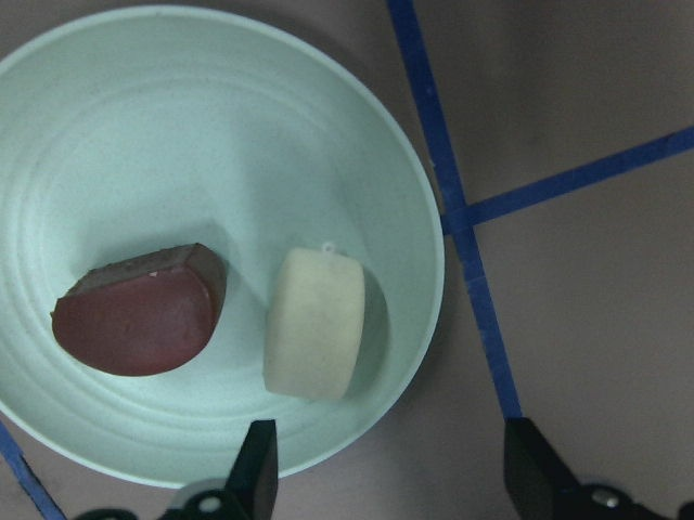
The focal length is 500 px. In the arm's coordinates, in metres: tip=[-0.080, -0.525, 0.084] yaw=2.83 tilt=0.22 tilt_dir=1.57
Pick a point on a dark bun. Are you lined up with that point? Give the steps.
Dark bun: at (135, 322)
Where the gripper would land: (365, 337)
Offset right in the picture ≈ -0.089 m
Offset up in the picture ≈ 0.027 m
Picture right, in the arm's axes = (cos(yaw), sin(yaw)) = (cos(2.83), sin(2.83)) = (-0.952, 0.307)
Picture up, in the arm's axes = (-sin(yaw), cos(yaw)) = (-0.307, -0.952)
Move = offset right × picture right + offset up × picture up = -0.089 × (-0.952, 0.307) + 0.027 × (-0.307, -0.952) = (0.076, -0.053) m
Target = tip + move = (-0.080, -0.525) + (0.076, -0.053) = (-0.004, -0.578) m
Distance to move = √(0.076² + (-0.053)²) = 0.093 m
Lined up (within 0.02 m)? 0.093 ≥ 0.02, so no
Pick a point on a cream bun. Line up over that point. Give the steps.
Cream bun: at (318, 322)
Where the gripper would land: (365, 337)
Offset right in the picture ≈ -0.022 m
Offset up in the picture ≈ 0.016 m
Picture right, in the arm's axes = (cos(yaw), sin(yaw)) = (cos(2.83), sin(2.83)) = (-0.952, 0.307)
Picture up, in the arm's axes = (-sin(yaw), cos(yaw)) = (-0.307, -0.952)
Move = offset right × picture right + offset up × picture up = -0.022 × (-0.952, 0.307) + 0.016 × (-0.307, -0.952) = (0.016, -0.022) m
Target = tip + move = (-0.080, -0.525) + (0.016, -0.022) = (-0.064, -0.547) m
Distance to move = √(0.016² + (-0.022)²) = 0.027 m
Lined up before moving (within 0.02 m)? 0.027 ≥ 0.02, so no
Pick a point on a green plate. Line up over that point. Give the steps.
Green plate: at (217, 96)
Where the gripper would land: (365, 337)
Offset right in the picture ≈ -0.058 m
Offset up in the picture ≈ 0.106 m
Picture right, in the arm's axes = (cos(yaw), sin(yaw)) = (cos(2.83), sin(2.83)) = (-0.952, 0.307)
Picture up, in the arm's axes = (-sin(yaw), cos(yaw)) = (-0.307, -0.952)
Move = offset right × picture right + offset up × picture up = -0.058 × (-0.952, 0.307) + 0.106 × (-0.307, -0.952) = (0.023, -0.119) m
Target = tip + move = (-0.080, -0.525) + (0.023, -0.119) = (-0.057, -0.644) m
Distance to move = √(0.023² + (-0.119)²) = 0.121 m
Lined up before moving (within 0.02 m)? 0.121 ≥ 0.02, so no
